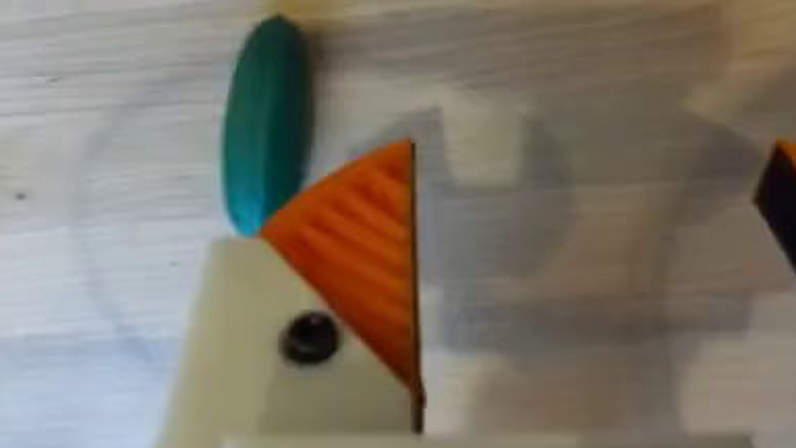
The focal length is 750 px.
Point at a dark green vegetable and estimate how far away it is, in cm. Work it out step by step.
Position in the image: (266, 117)
Endpoints: (222, 119), (310, 130)
Apparent size = sqrt((310 - 222)^2 + (130 - 119)^2) = 89 px
Physical size: about 3.6 cm
Depth = focal length * physical size / apparent size = 750 * 3.6 / 89 = 30.3 cm
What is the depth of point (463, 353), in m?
0.325
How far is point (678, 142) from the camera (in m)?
0.320
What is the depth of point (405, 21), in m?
0.330
